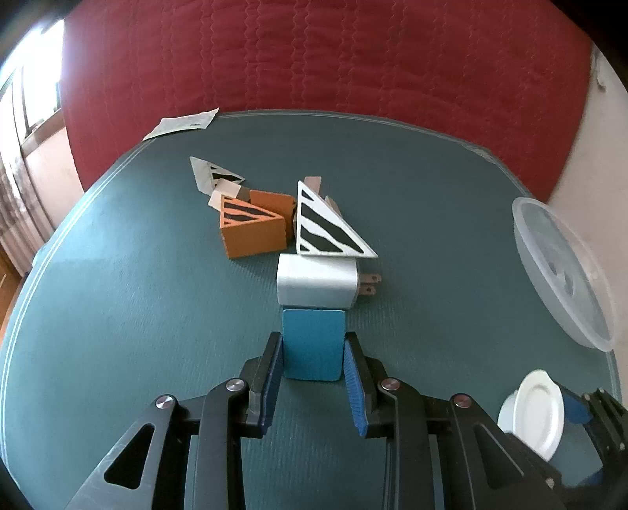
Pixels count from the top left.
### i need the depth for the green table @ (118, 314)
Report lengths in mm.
Roughly 126 mm.

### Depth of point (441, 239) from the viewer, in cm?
Roughly 19 cm.

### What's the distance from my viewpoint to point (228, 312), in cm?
Roughly 14 cm.

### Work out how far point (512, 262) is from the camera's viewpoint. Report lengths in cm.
Roughly 19 cm.

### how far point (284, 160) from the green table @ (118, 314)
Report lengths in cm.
Roughly 23 cm.

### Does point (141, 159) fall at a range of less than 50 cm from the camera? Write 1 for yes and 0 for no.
1

